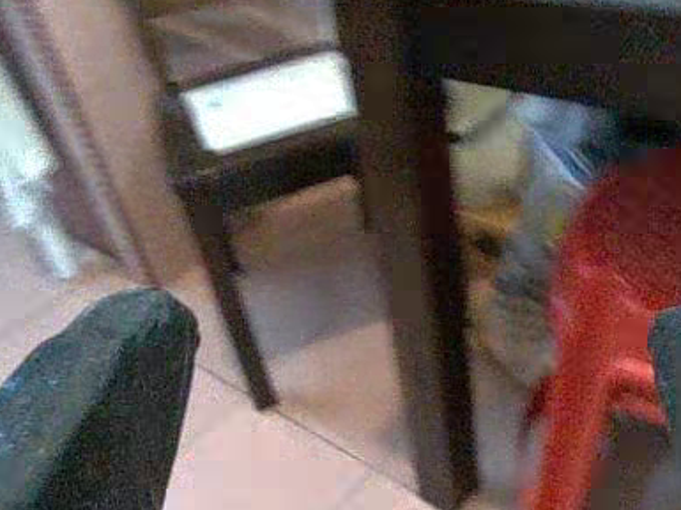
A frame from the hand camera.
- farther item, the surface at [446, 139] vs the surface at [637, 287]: the surface at [446, 139]
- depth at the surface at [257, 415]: 108 centimetres
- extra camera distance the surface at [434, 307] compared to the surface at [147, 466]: 59 centimetres
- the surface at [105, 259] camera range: 148 centimetres
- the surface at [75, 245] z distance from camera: 153 centimetres
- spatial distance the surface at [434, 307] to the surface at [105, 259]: 98 centimetres
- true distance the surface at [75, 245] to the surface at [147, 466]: 154 centimetres
